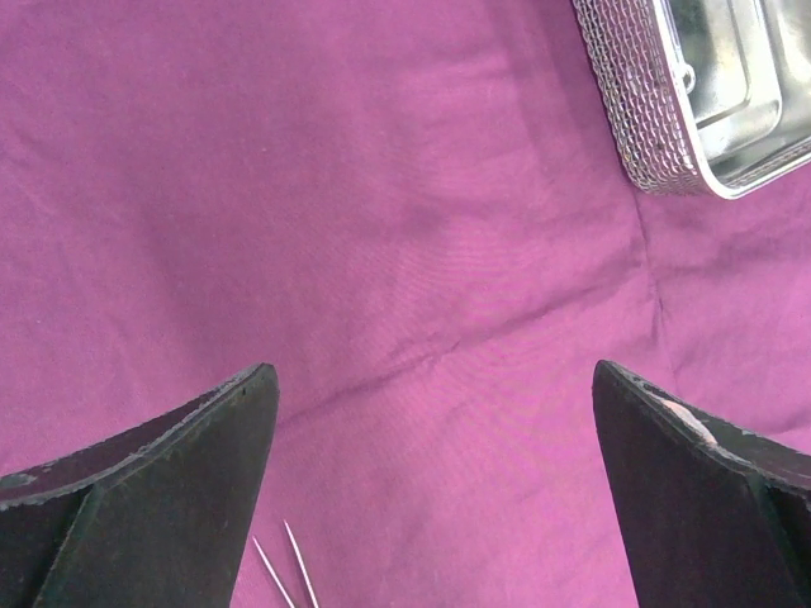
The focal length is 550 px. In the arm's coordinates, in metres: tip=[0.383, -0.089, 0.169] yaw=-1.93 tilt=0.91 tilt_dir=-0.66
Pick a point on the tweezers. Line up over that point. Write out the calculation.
Tweezers: pixel (268, 564)
Where the gripper would land: (332, 332)
Offset right in the image ≈ -0.035 m
Offset up in the image ≈ -0.122 m
Image right, in the arm's axes = (cos(yaw), sin(yaw)) = (cos(-1.93), sin(-1.93)) = (-0.352, -0.936)
Image up, in the arm's axes = (-sin(yaw), cos(yaw)) = (0.936, -0.352)
Move = offset right × image right + offset up × image up = -0.035 × (-0.352, -0.936) + (-0.122) × (0.936, -0.352) = (-0.102, 0.076) m
Goal = tip + move = (0.383, -0.089) + (-0.102, 0.076) = (0.281, -0.013) m
Length of the move = √((-0.102)² + 0.076²) = 0.127 m
Already lined up (within 0.02 m)? 0.127 ≥ 0.02, so no
